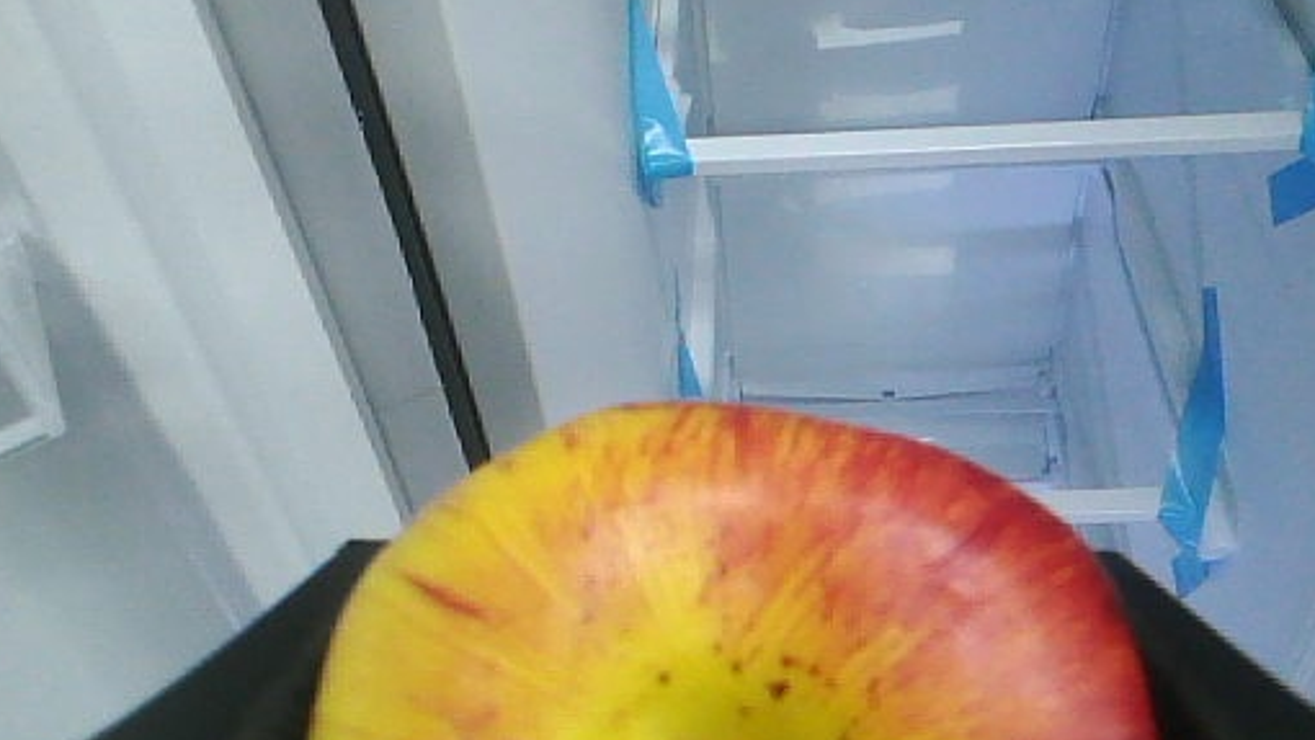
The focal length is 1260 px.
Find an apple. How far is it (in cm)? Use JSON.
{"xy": [746, 674], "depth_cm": 8.3}
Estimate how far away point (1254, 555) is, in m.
0.598
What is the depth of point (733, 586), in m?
0.084
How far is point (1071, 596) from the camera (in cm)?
8.7
